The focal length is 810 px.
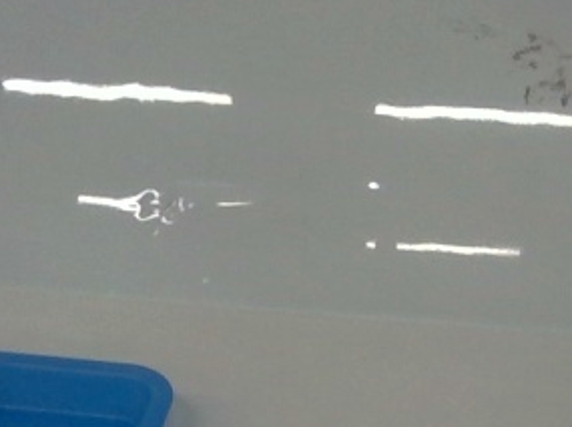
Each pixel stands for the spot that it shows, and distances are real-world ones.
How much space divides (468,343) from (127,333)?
272 mm

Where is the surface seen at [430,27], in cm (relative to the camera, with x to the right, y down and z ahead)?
(11.9, -15.3, 67.9)

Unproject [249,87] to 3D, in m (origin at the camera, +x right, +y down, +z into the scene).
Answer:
(-0.030, -0.104, 0.685)

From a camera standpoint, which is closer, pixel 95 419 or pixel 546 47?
pixel 95 419

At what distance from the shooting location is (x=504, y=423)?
0.551 meters

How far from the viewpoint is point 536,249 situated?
27.39 inches

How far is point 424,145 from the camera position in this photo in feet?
2.250

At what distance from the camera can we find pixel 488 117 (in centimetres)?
68.8

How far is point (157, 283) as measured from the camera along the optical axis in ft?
2.283

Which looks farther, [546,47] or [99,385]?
[546,47]

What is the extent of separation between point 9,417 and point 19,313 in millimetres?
145

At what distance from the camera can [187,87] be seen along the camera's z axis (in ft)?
2.253

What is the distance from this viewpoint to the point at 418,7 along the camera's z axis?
0.678m

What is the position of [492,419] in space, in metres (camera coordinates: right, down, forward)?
(0.145, 0.146, 0.553)

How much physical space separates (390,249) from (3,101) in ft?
1.147

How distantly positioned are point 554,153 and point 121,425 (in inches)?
16.81

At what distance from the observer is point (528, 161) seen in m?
0.694

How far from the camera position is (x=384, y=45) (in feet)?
2.232

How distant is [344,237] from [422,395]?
16.8cm

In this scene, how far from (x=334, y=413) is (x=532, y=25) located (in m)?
0.372
